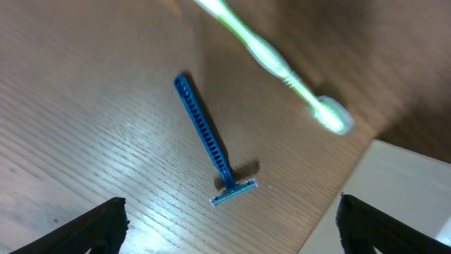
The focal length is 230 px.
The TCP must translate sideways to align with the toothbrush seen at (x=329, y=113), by 0.08 metres to the right.
